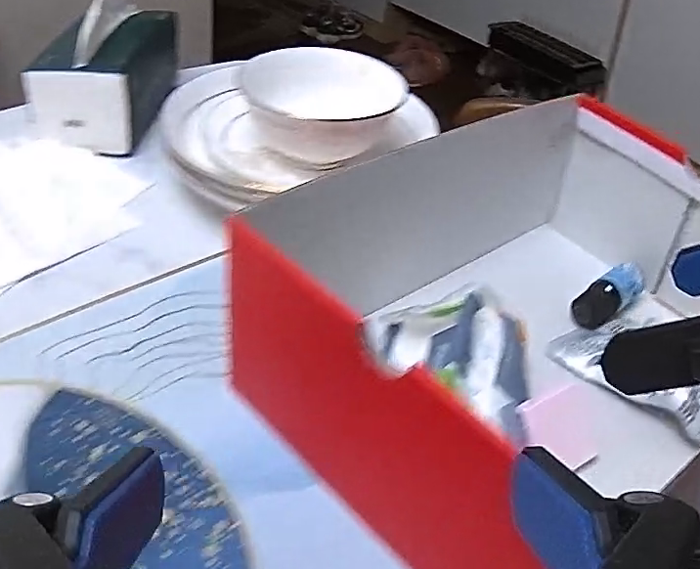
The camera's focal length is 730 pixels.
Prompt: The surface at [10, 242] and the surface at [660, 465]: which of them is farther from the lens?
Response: the surface at [10, 242]

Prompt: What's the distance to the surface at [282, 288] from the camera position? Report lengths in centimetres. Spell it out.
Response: thirty-one centimetres

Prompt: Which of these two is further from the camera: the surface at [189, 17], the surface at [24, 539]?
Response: the surface at [189, 17]

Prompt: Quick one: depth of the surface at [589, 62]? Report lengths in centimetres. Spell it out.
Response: two hundred two centimetres

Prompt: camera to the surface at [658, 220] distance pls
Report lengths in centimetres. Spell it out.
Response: forty-six centimetres

